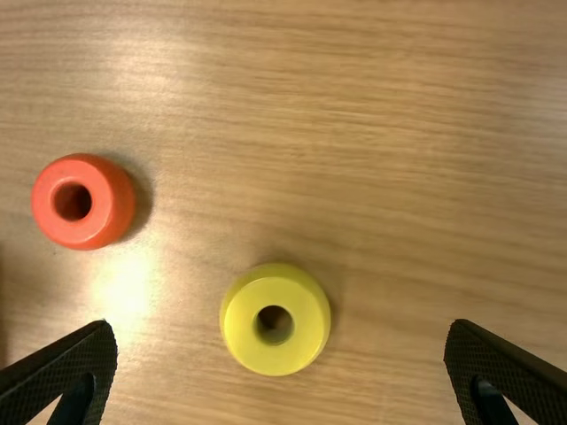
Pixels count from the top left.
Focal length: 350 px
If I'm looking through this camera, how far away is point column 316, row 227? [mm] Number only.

163

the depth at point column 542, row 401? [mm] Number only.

60

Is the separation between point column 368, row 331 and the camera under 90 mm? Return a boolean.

false

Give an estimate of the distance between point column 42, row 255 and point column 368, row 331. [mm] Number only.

164

